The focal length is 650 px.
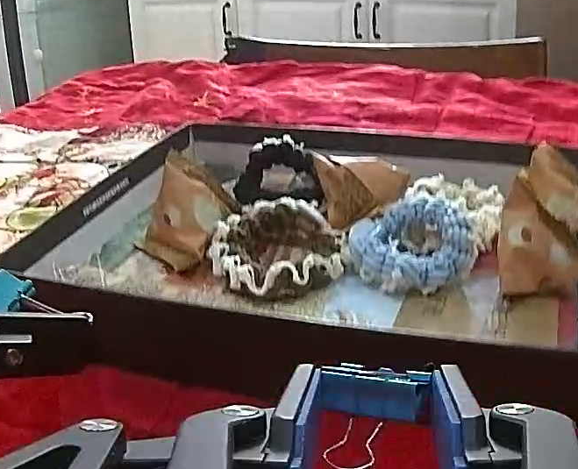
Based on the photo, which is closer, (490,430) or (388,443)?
(490,430)

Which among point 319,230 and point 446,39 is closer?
point 319,230

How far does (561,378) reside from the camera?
0.207 m

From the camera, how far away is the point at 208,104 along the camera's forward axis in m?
0.635

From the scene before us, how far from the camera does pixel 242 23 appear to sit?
80.20 inches

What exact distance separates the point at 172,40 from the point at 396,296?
2053mm

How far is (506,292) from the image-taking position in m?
0.292

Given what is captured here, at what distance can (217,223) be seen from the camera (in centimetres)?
34.8

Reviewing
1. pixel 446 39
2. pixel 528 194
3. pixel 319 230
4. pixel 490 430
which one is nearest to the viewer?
pixel 490 430

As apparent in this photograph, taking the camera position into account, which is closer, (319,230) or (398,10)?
(319,230)

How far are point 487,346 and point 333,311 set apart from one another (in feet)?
0.329

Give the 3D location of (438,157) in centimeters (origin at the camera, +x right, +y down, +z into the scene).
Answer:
(9.5, -5.0, 41.2)

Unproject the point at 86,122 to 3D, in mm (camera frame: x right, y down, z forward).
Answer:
(-207, -111, 634)

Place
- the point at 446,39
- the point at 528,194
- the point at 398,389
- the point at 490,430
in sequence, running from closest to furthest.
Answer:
the point at 490,430 < the point at 398,389 < the point at 528,194 < the point at 446,39

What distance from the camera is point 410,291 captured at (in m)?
0.312

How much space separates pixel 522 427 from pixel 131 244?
31.0cm

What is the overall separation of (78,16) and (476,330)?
2.188 meters

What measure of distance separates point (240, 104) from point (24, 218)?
0.855 feet

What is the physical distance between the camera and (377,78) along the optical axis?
65.8 cm

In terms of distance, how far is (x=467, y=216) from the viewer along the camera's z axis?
1.032 ft

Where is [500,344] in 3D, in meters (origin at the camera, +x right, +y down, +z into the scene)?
(0.071, 0.038, 0.211)

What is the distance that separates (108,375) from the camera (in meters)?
0.280
